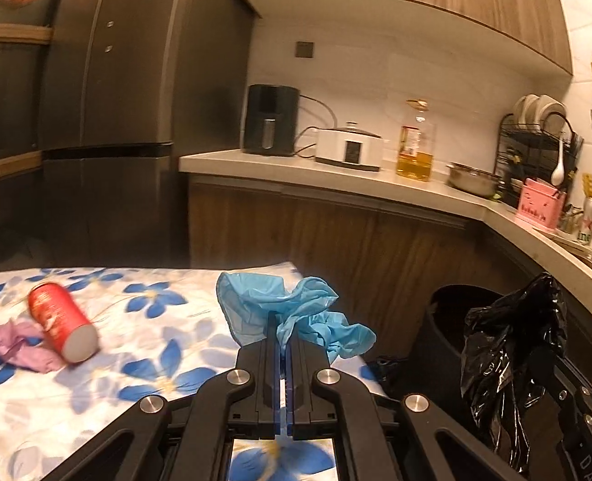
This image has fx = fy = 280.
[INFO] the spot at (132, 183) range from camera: 0.76 m
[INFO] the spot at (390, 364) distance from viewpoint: 0.78 m
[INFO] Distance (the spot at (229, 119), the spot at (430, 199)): 0.89 m
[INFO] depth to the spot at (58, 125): 0.73 m
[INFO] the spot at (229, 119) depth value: 1.15 m
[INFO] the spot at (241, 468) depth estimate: 0.17 m
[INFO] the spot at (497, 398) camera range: 0.11 m
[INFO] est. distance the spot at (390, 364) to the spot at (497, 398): 0.76 m
